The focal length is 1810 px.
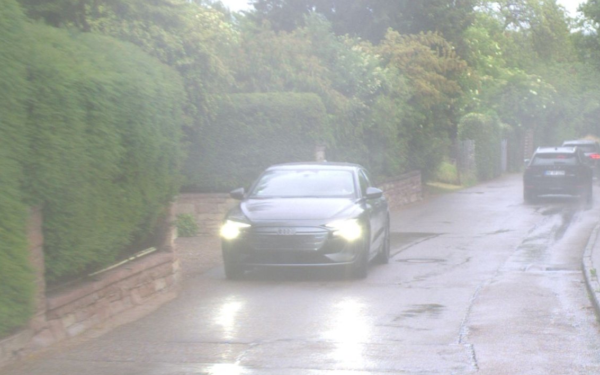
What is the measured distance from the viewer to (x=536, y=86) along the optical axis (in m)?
78.9

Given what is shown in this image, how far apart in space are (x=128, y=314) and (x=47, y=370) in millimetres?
4374

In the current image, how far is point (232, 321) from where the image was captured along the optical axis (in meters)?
18.0

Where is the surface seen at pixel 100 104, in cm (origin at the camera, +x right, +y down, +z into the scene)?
(-170, -70, 1556)

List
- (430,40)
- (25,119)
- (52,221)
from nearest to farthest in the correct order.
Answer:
(25,119) → (52,221) → (430,40)

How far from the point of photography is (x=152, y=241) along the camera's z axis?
19834 mm

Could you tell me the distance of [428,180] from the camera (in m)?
45.5

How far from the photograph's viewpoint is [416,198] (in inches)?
1715

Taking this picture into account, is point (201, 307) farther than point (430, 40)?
No

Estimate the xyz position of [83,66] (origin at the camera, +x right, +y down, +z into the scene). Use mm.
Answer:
(-1792, -994, 15147)

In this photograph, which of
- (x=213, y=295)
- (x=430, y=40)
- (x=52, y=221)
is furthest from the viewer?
(x=430, y=40)

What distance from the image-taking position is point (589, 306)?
63.7 ft

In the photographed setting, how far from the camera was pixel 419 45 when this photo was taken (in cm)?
4327

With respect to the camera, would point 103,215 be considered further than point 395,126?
No

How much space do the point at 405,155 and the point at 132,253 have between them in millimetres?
24729

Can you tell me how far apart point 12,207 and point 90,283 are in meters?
3.42

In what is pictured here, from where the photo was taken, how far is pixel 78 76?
14714 millimetres

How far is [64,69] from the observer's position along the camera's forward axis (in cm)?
1461

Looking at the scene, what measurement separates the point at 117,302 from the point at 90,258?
2.01m

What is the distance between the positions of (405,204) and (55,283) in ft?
90.1

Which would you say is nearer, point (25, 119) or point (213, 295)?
point (25, 119)

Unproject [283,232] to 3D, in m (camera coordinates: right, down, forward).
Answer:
(-0.21, 0.58, 23.39)

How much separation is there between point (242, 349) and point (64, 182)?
81.7 inches
